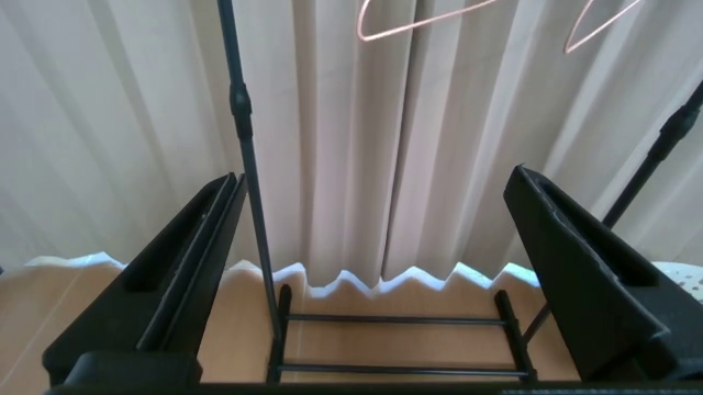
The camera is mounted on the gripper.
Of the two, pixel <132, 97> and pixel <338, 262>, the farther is pixel <338, 262>.
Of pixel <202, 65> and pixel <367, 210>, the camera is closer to pixel <202, 65>.
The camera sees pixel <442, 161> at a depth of 100.1 cm.
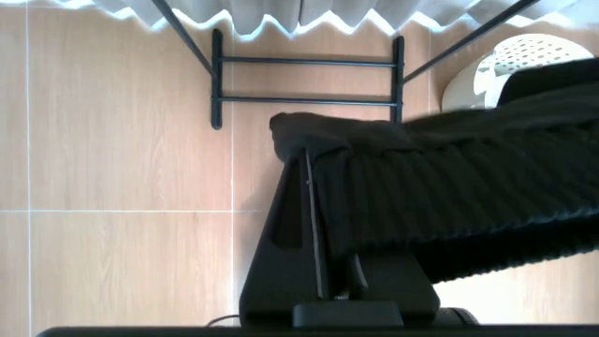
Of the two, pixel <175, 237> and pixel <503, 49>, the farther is pixel <175, 237>.
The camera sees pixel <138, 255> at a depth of 124.6 cm.
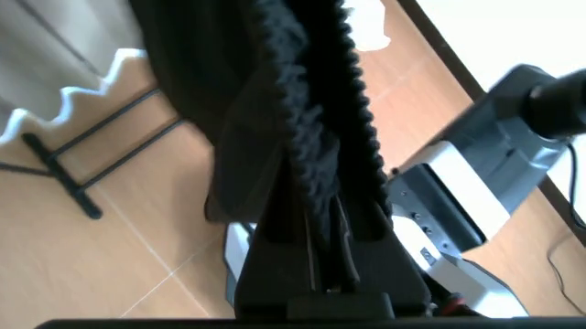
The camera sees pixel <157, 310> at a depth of 114.1 cm.
